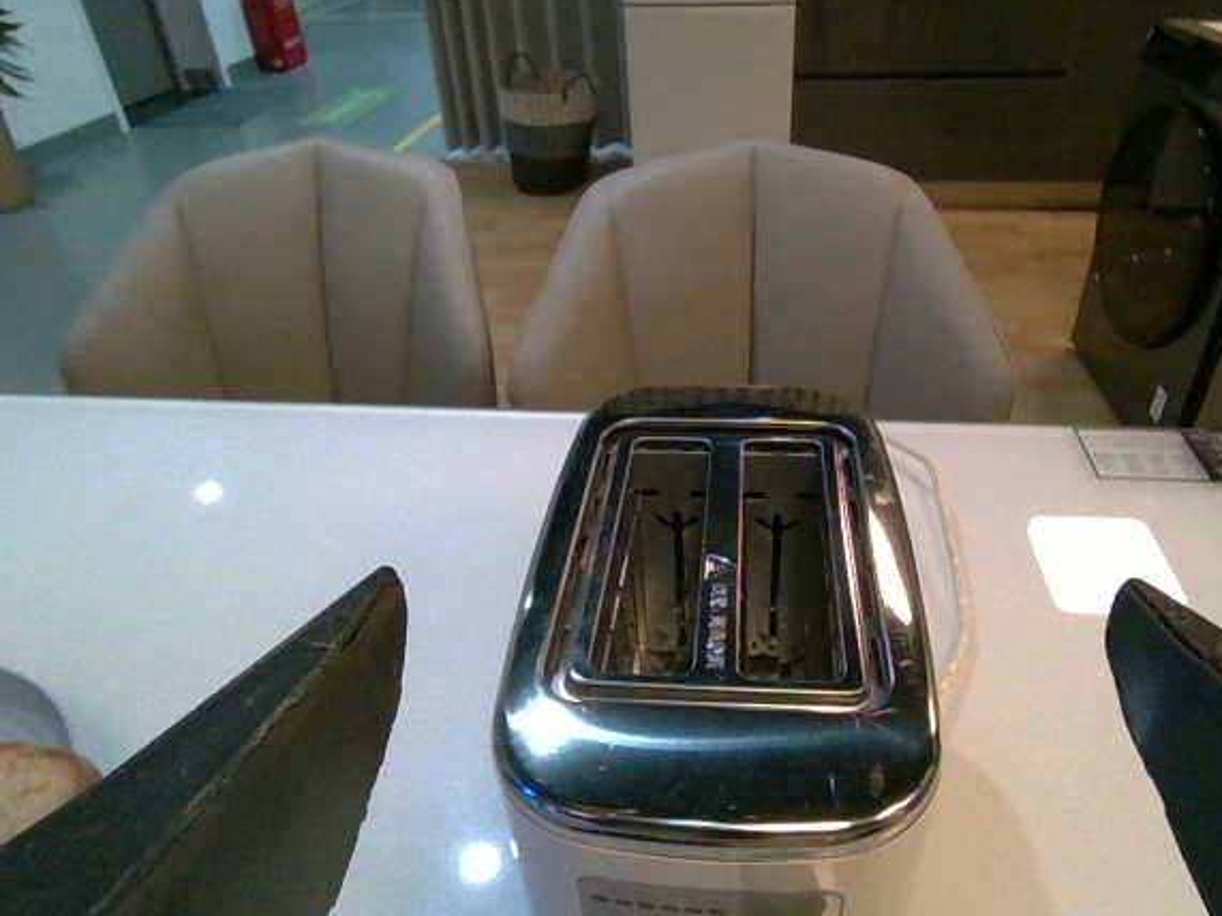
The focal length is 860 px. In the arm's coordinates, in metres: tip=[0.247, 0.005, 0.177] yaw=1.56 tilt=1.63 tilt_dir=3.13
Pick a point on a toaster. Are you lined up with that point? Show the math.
Toaster: at (718, 638)
Going straight down, the gripper lands: below the picture
Error right in the picture ≈ -0.002 m
Error up in the picture ≈ 0.162 m
Picture right, in the arm's axes = (cos(yaw), sin(yaw)) = (cos(1.56), sin(1.56)) = (0.011, 1.000)
Picture up, in the arm's axes = (-sin(yaw), cos(yaw)) = (-1.000, 0.011)
Move = error right * picture right + error up * picture up = -0.002 * (0.011, 1.000) + 0.162 * (-1.000, 0.011) = (-0.162, 0.000) m
New position = tip + move = (0.247, 0.005) + (-0.162, 0.000) = (0.085, 0.005) m
Distance to move = sqrt((-0.162)^2 + 0.000^2) = 0.162 m
Lined up (within 0.02 m)? 0.162 >= 0.02, so no
